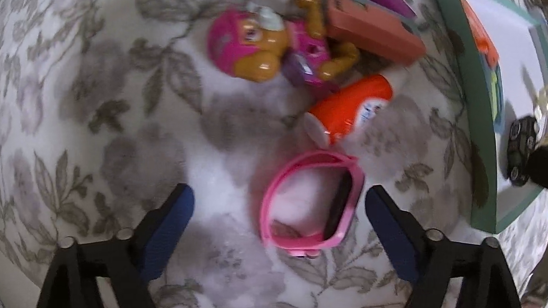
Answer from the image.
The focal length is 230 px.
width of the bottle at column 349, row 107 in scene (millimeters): 20
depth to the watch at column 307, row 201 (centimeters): 13
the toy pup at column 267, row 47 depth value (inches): 4
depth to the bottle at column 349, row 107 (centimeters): 11
